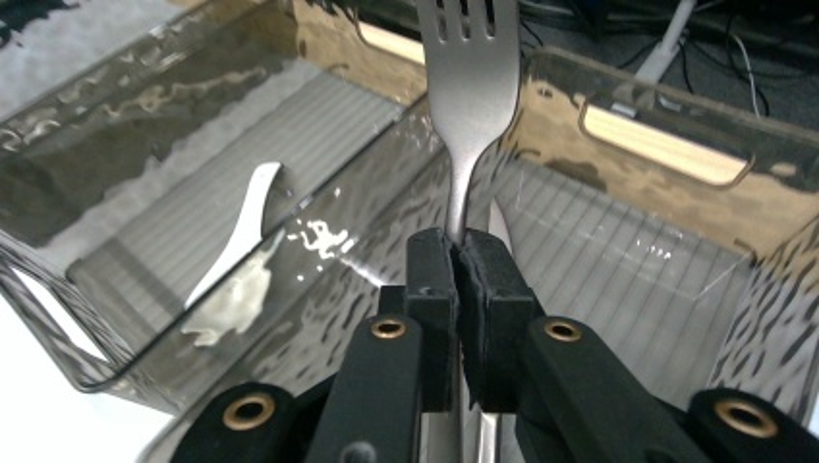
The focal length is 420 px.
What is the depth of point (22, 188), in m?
0.251
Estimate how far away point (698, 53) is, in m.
1.372
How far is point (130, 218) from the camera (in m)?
0.284
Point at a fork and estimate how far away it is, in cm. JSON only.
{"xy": [470, 37], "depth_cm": 10.3}
